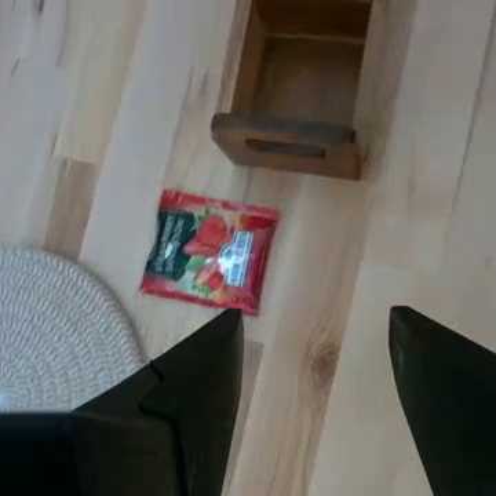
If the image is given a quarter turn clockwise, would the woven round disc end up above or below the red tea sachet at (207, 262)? above
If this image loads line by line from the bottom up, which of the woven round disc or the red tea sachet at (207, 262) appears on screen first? the woven round disc
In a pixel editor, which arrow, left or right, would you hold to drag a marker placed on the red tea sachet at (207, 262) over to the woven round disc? left
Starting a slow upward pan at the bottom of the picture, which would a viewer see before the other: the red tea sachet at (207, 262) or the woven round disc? the woven round disc
